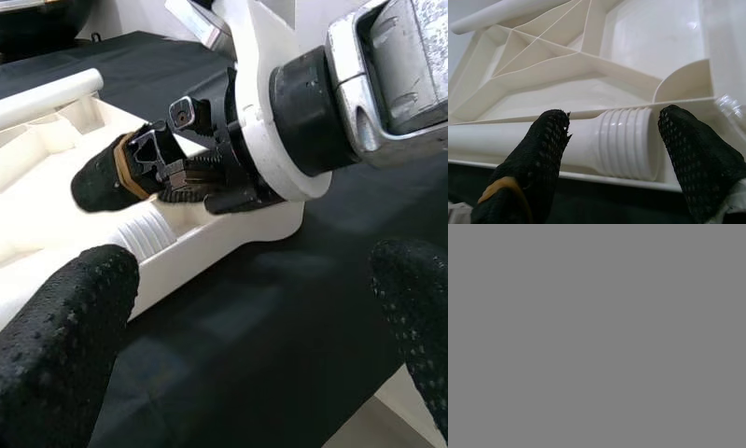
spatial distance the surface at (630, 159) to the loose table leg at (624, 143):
0.009 m
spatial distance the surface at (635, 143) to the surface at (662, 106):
0.026 m
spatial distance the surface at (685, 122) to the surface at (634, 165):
0.036 m
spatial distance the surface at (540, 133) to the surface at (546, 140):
0.004 m
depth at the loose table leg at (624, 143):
0.098 m
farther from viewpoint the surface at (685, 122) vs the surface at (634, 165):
the surface at (634, 165)
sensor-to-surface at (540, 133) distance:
0.072 m
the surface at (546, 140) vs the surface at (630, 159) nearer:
the surface at (546, 140)
